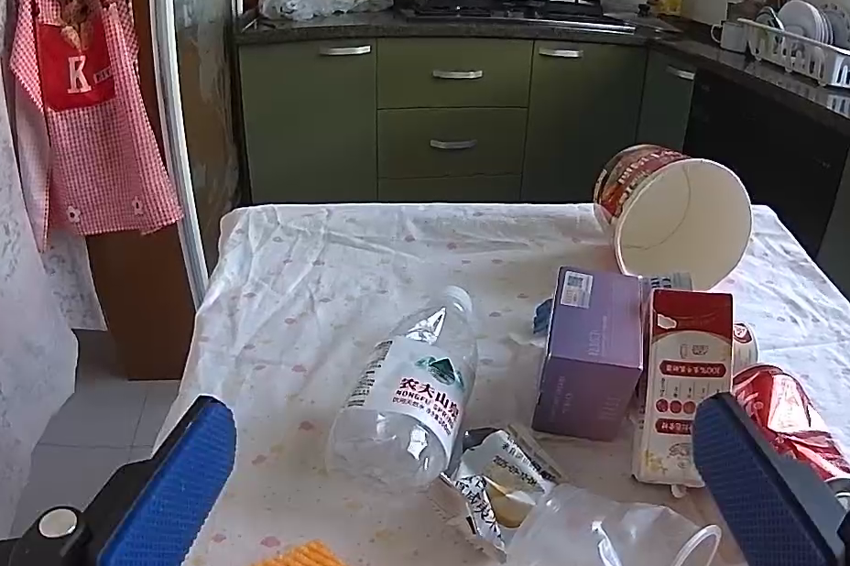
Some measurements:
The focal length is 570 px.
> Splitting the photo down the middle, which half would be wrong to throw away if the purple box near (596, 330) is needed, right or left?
right
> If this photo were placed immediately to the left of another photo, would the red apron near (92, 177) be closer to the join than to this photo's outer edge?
no
